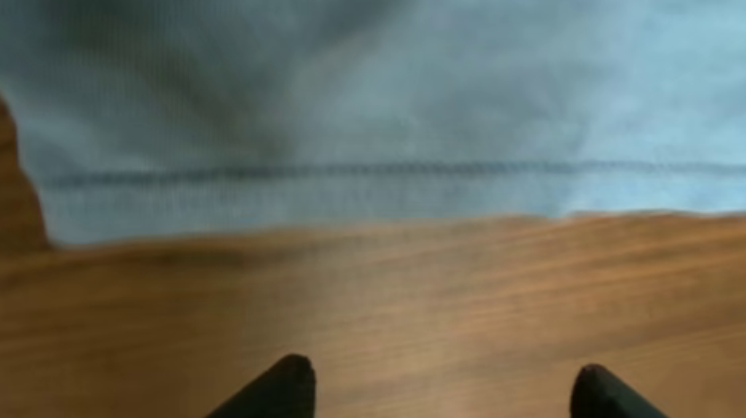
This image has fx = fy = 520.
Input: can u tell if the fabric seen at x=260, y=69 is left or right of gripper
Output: left
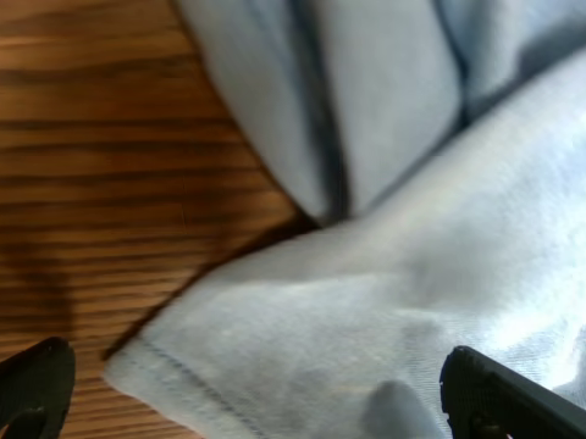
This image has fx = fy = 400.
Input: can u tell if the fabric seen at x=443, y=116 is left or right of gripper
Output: right
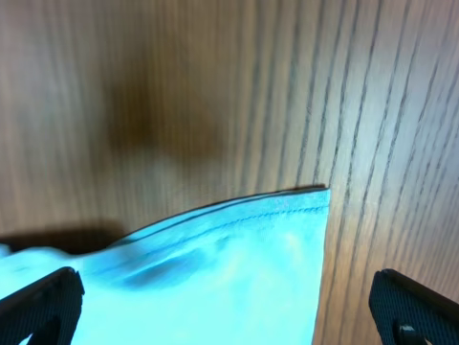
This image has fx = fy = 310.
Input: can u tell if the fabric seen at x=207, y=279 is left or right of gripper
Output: left
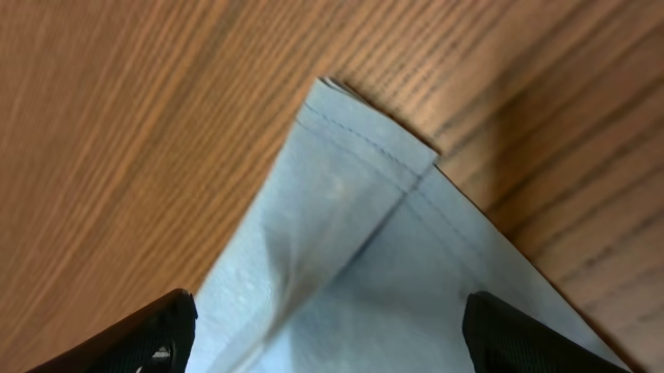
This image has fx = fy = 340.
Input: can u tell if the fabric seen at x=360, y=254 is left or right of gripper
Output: right
